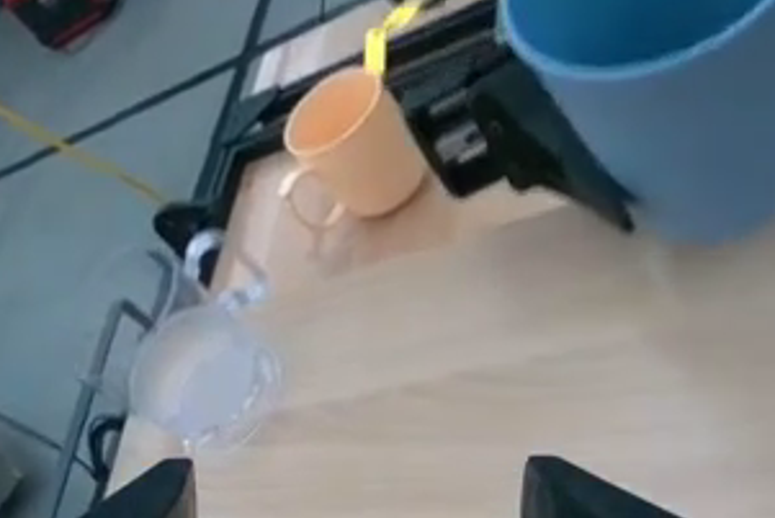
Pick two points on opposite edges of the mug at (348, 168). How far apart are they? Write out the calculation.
Actual size ≈ 10.9 cm
Opposite edges: (310, 91), (372, 216)
Size in pixels = √((372 − 310)² + (216 − 91)²) = 140 px
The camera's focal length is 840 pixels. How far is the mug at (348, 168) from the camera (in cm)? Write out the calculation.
Distance = focal length × actual size / size in pixels = 840 × 10.9 / 140 = 65.4 cm
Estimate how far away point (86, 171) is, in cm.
311.5
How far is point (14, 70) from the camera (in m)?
4.319
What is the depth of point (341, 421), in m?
0.378
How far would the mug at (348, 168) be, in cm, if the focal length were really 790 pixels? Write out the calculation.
Distance = focal length × actual size / size in pixels = 790 × 10.9 / 140 = 61.5 cm
